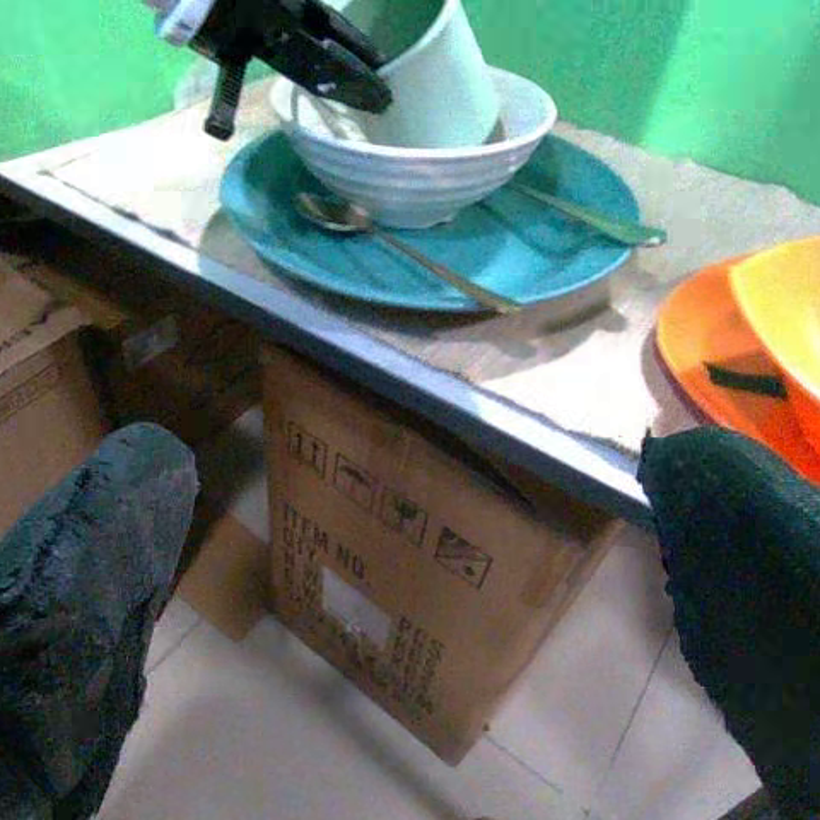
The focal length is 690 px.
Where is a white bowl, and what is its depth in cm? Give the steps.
Location: (409, 187)
Edge pixels: (299, 156), (536, 144)
Apparent size = √((536 - 299)² + (156 - 144)²) = 237 px
True size ≈ 12.0 cm
Distance = focal length × true size / apparent size = 690 × 12.0 / 237 = 34.9 cm
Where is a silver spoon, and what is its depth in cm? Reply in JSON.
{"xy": [340, 217], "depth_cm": 37.9}
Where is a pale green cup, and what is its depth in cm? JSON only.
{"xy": [446, 106], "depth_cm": 33.6}
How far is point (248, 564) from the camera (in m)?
0.956
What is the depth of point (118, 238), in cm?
40.9
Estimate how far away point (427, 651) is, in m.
0.711
